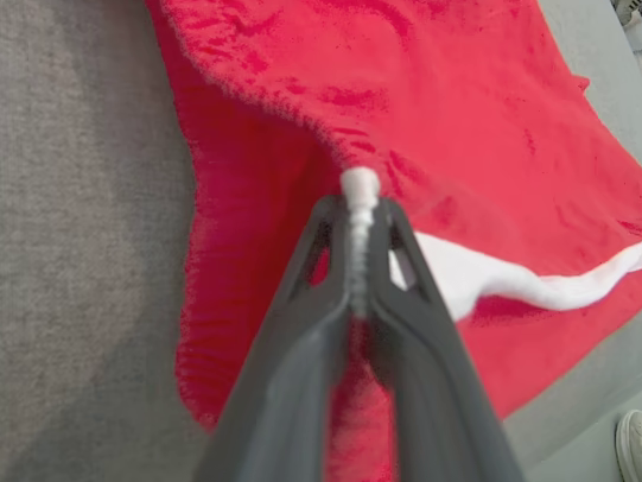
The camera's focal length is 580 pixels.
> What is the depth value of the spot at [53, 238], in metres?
Around 0.111 m
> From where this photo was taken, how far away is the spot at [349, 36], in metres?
Around 0.166 m
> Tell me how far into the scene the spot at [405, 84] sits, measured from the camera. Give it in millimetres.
Around 180 mm
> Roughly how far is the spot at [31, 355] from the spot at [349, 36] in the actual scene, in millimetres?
Around 117 mm
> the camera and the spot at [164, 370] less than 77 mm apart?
No
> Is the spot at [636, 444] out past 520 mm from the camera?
Yes
